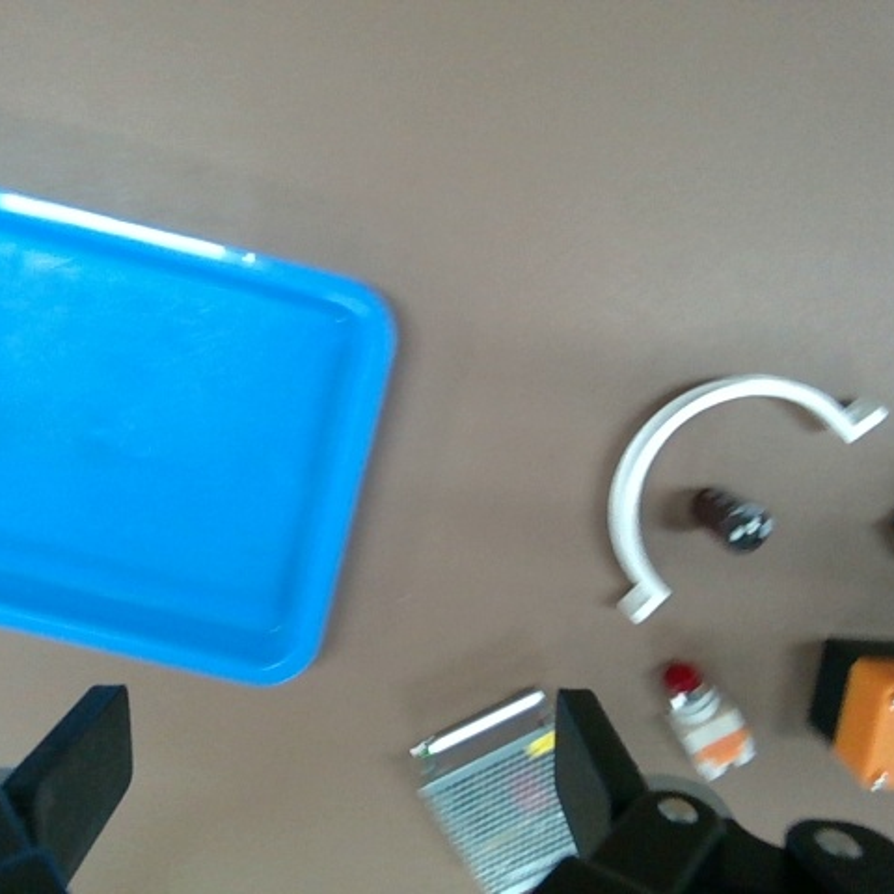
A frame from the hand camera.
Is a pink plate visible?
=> no
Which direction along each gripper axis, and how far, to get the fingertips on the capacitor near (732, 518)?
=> Roughly 21.6 centimetres to the right, 0.1 centimetres up and 26.7 centimetres forward.
